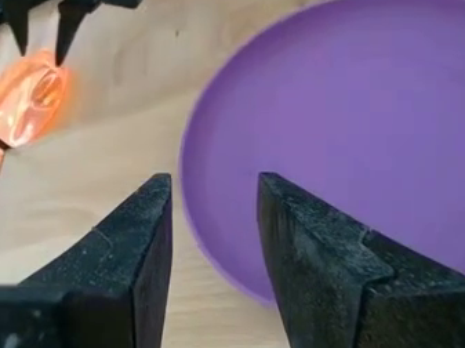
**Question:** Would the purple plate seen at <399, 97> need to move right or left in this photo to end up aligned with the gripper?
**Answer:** Left

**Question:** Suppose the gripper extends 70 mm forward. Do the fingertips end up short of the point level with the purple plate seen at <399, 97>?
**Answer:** Yes

